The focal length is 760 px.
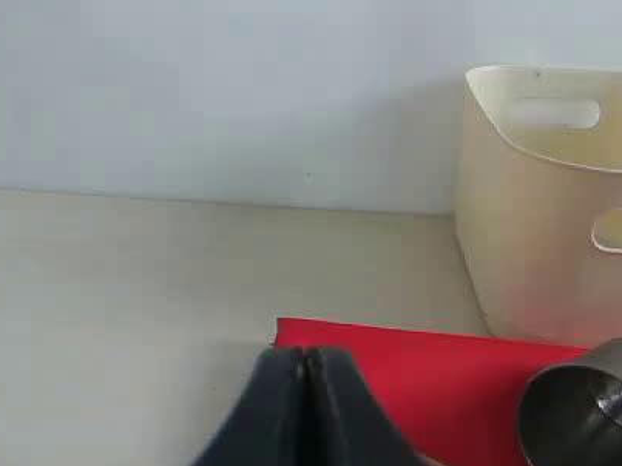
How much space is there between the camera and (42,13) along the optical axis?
0.617 meters

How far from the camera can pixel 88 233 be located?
62.5cm

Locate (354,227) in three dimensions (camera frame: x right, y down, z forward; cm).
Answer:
(3.8, -0.5, 66.3)

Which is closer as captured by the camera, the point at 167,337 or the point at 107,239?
the point at 167,337

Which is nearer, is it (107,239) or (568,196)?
(568,196)

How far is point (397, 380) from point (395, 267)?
0.542ft

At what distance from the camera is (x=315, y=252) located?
2.028 ft

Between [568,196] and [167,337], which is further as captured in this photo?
[167,337]

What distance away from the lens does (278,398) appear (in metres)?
0.097

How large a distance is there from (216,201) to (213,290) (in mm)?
158

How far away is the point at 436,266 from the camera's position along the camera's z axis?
23.93 inches

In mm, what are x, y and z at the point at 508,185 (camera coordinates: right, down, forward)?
(124, -30, 478)

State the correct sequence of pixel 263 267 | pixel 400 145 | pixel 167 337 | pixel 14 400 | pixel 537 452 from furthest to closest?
pixel 400 145, pixel 263 267, pixel 167 337, pixel 14 400, pixel 537 452

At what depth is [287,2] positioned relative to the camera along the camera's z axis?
0.606 m

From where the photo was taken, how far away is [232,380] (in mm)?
464

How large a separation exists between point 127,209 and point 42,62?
5.63 inches

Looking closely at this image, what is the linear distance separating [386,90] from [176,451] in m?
0.358

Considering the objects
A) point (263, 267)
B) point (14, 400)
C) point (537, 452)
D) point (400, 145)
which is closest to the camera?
point (537, 452)

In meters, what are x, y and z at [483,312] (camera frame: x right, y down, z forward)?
(0.123, 0.056, 0.546)

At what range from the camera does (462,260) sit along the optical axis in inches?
24.32

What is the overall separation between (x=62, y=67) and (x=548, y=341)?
44.4 cm

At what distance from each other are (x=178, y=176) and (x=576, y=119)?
35.6 centimetres

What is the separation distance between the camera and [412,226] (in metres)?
0.672
